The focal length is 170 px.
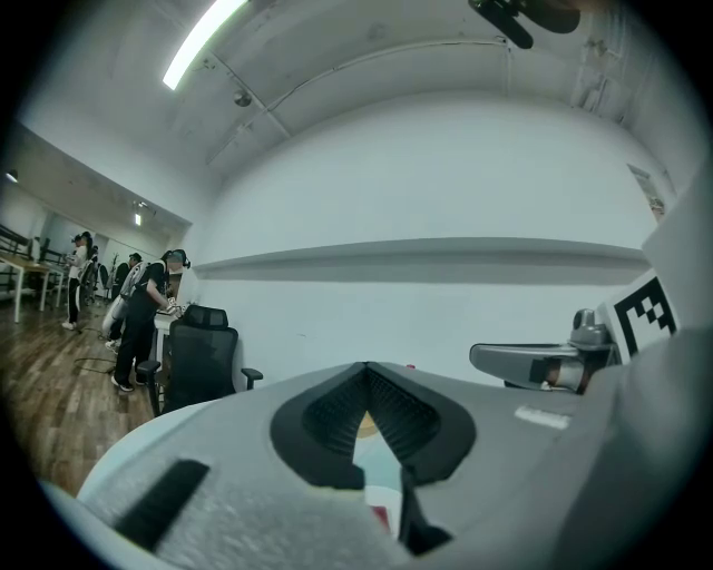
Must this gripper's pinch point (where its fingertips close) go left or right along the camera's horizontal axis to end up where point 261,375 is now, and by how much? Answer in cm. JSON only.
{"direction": "left", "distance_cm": 56.4}

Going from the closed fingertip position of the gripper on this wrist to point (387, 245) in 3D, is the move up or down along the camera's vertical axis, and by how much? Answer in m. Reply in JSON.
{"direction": "up", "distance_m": 0.240}

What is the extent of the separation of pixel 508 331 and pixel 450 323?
274 mm

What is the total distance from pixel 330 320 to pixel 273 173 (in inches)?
62.98

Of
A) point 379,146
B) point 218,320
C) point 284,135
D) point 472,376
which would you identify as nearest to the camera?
point 472,376

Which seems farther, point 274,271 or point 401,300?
point 274,271

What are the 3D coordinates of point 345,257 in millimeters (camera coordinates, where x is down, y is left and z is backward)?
(-158, 78, -1004)

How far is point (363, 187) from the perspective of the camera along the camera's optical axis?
890 millimetres

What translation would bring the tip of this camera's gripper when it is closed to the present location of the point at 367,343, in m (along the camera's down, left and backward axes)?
(0.253, -0.034, -0.723)

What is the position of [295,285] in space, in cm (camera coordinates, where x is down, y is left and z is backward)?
(1.2, 43.4, -111.5)

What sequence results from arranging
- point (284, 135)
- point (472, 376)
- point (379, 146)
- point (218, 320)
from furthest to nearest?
point (284, 135), point (218, 320), point (379, 146), point (472, 376)

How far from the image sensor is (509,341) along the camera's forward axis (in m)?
0.577

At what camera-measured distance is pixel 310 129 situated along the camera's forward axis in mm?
1443

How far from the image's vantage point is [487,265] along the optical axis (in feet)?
2.264

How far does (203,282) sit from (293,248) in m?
2.016

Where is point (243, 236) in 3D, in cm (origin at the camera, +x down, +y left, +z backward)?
(-42.7, 104.0, -131.6)

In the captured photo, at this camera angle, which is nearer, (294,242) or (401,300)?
(401,300)

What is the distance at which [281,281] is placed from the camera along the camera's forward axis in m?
1.184

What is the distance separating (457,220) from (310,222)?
80.9 centimetres

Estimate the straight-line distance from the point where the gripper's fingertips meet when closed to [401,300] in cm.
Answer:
73.8

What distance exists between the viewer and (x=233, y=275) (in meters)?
1.517

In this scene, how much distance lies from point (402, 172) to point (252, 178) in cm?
187.9

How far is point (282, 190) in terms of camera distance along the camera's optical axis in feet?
4.068

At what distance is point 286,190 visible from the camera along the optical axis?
3.965 ft

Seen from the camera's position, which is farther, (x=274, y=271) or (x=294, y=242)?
(x=274, y=271)

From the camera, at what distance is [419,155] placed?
800 millimetres

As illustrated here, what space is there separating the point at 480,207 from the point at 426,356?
717 mm
